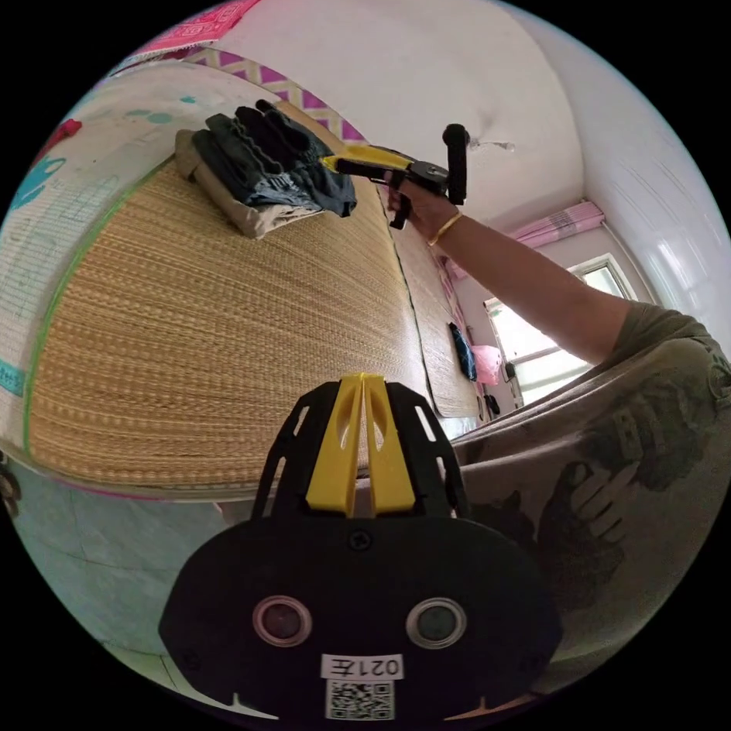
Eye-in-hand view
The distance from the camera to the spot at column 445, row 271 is 2.350 m.
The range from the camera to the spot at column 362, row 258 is 0.667 m.
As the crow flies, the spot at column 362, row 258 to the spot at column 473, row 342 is 1.852 m.
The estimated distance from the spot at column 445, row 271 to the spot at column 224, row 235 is 2.535 m.
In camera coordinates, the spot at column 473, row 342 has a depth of 2.122 m.
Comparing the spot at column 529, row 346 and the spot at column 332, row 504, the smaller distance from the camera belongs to the spot at column 332, row 504.
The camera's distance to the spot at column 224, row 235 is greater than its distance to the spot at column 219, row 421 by 0.073 m.
